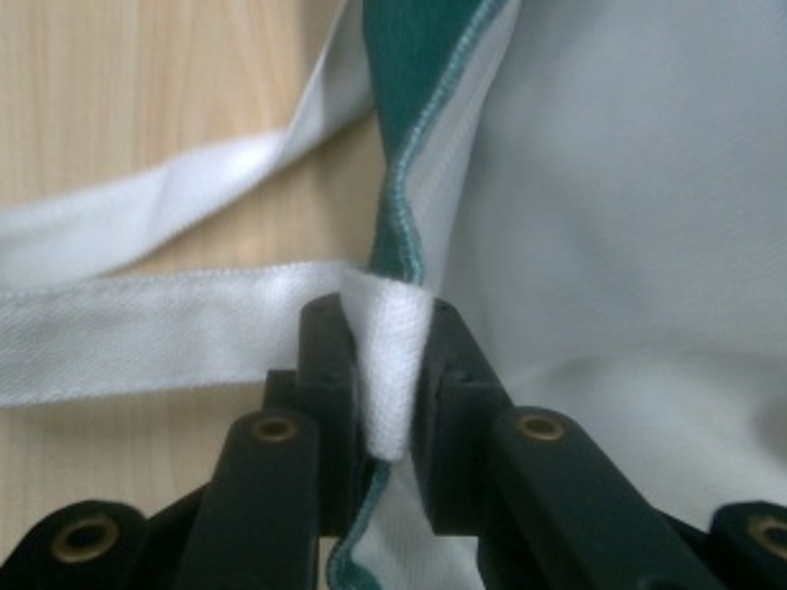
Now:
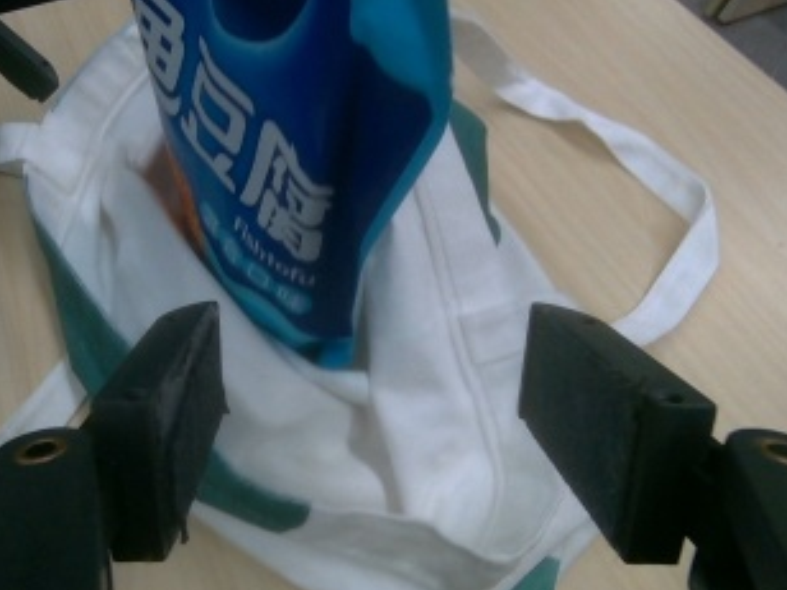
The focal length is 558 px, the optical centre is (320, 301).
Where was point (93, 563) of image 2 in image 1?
on the gripper
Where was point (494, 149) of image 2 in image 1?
out of view
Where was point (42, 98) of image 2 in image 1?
out of view
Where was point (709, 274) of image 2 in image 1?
out of view
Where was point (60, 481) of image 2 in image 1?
on the gripper
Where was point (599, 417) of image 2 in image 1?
on the gripper
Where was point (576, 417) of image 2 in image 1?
on the gripper
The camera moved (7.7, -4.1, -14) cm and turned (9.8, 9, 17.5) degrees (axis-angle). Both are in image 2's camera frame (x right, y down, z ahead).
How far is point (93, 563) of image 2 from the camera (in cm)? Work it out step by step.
Same point in image 1: it moves with the camera, so can't triangulate
Estimated depth ≈ 5.2 cm
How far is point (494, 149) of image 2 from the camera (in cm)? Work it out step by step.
Same point in image 1: out of view, so can't triangulate
Estimated depth ≈ 36.8 cm
